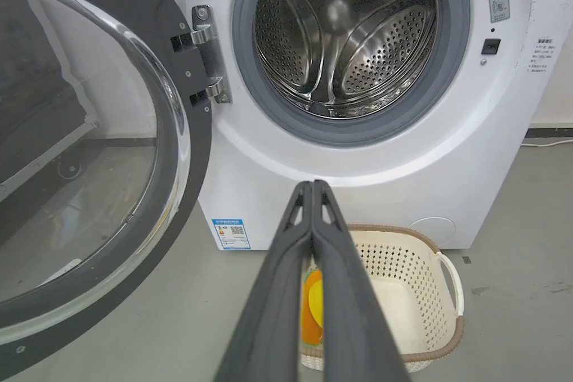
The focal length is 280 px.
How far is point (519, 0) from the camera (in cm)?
34.0
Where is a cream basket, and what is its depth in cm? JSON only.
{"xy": [403, 259], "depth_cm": 57.4}
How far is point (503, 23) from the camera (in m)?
0.363
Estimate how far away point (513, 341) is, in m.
0.507
